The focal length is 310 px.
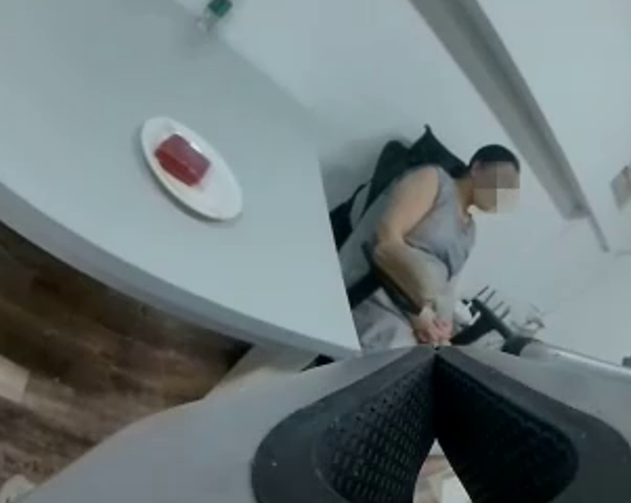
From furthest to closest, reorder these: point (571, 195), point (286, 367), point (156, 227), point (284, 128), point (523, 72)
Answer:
point (571, 195) > point (523, 72) > point (284, 128) > point (286, 367) > point (156, 227)

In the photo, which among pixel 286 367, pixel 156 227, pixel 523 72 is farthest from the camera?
pixel 523 72

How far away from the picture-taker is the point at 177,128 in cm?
41.5

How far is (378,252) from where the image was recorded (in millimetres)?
680

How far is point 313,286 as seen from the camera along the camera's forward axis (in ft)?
1.350

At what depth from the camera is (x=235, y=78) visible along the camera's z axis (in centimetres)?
77.4

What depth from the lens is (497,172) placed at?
2.892 ft

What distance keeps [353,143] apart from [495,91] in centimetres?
69.3

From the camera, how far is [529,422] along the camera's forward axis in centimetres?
6.1

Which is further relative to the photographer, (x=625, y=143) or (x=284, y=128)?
(x=625, y=143)

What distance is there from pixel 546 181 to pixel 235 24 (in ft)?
5.779

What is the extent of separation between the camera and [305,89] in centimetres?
107.9

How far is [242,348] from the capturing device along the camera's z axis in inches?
46.54

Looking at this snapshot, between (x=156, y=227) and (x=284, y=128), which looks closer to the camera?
(x=156, y=227)

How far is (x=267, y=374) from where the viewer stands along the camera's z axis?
42.6 cm

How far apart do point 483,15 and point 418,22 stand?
9.67 inches

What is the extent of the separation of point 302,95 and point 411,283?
835 millimetres

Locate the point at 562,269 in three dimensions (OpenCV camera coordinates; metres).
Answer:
(1.971, 0.225, 2.065)

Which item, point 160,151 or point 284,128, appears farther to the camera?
point 284,128

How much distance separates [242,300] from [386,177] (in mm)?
817

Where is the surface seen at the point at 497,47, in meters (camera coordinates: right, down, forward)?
(0.664, -0.795, 0.911)

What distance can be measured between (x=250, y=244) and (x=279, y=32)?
2.982 feet

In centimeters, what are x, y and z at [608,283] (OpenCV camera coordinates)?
(222.6, 36.6, 178.7)
